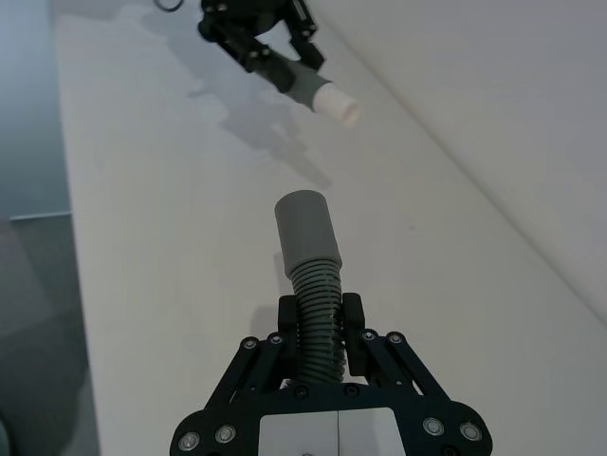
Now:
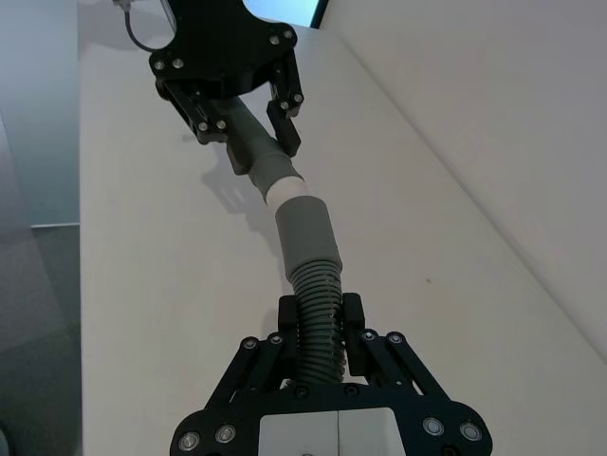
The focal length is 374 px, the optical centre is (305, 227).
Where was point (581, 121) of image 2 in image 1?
[547, 68]
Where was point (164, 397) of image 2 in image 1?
[166, 327]
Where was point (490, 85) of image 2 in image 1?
[462, 42]
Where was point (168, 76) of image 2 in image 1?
moved
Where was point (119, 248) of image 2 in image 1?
[110, 199]
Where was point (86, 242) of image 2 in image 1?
[78, 194]
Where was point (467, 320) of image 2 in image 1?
[448, 258]
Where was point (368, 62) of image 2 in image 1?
[343, 29]
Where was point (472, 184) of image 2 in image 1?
[449, 140]
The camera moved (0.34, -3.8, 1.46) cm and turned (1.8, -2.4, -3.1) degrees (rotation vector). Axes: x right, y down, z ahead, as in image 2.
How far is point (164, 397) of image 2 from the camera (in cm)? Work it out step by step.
In image 1: (166, 327)
Lens distortion: small
Corrected for the turn = (166, 327) rotated by (-1.8, 2.4, 3.1) degrees = (177, 331)
Disparity in y = 331 - 397 = -66 px
Pixels from centre = 331 - 227 = 104 px
Depth = (focal length * move down - pixels from centre * move ahead) / disparity = (374 * (-3.8) - 104 * 1.46) / (-66) = (-1421.2 - 151.84) / (-66) = -1573.04 / (-66) = 23.8 cm
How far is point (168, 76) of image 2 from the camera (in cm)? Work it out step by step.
In image 1: it moved, so can't triangulate
Estimated depth: about 18.8 cm
